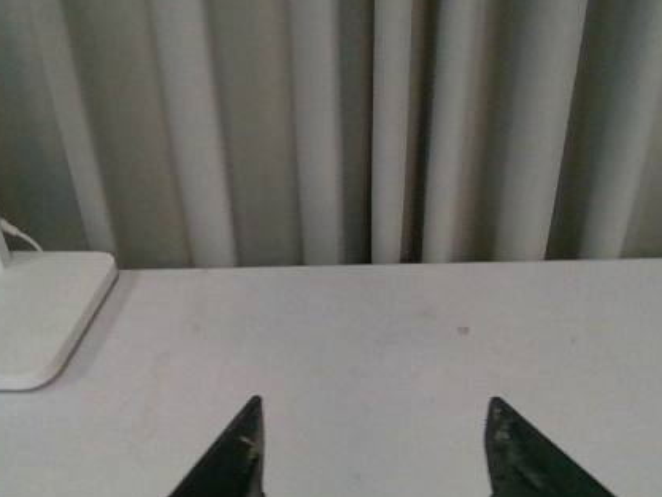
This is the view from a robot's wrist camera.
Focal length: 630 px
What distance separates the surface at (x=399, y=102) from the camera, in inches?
19.2 in from the camera.
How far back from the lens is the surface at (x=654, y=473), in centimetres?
Maybe 34.2 cm.
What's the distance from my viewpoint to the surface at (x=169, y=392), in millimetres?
Roughly 401 mm from the viewpoint.
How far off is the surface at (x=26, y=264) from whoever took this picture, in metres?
Close to 0.510 m.
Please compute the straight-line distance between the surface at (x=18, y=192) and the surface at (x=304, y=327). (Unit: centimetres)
30.0 cm or so.
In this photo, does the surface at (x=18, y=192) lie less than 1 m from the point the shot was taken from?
Yes
